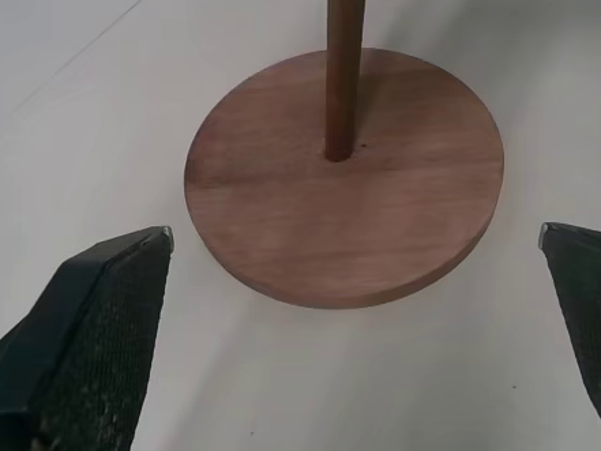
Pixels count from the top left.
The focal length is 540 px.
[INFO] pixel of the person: not visible
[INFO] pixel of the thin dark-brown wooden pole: <344, 29>
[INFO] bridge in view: N
